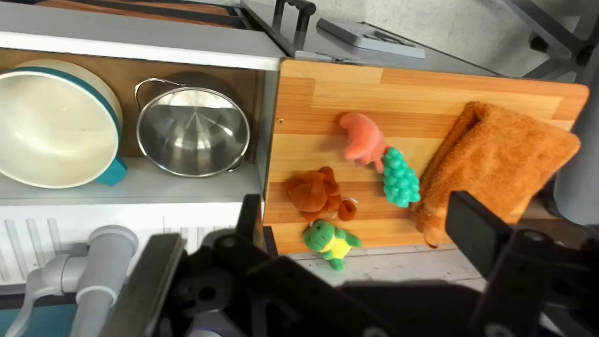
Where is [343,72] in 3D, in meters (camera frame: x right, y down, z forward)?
(0.045, -0.096, 0.340)

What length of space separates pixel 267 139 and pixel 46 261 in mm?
271

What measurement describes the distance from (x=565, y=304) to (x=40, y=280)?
1.346 feet

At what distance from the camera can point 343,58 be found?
1.144ft

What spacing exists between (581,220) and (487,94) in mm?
472

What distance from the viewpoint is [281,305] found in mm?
84

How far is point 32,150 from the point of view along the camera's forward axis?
35.5 centimetres

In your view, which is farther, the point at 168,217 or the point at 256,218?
the point at 168,217

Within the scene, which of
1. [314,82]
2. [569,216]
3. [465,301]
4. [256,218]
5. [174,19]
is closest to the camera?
[465,301]

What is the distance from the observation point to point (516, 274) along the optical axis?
0.296ft

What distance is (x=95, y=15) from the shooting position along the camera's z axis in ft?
1.220

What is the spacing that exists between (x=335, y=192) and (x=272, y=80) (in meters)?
0.135

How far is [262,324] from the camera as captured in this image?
0.098m

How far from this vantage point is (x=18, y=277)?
370 mm

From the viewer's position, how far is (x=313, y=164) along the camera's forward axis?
38.1 cm

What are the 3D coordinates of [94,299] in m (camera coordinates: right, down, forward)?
(-0.185, 0.119, 0.313)

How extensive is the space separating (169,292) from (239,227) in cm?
3.9

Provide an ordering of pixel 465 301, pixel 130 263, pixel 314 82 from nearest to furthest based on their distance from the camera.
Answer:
pixel 465 301 → pixel 314 82 → pixel 130 263

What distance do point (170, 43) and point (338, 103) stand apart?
0.172 meters

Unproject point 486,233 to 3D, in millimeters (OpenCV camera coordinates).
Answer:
(71, 25, 131)

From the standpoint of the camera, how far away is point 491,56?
1.025m

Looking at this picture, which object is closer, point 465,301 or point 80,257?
point 465,301

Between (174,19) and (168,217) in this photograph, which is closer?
(168,217)
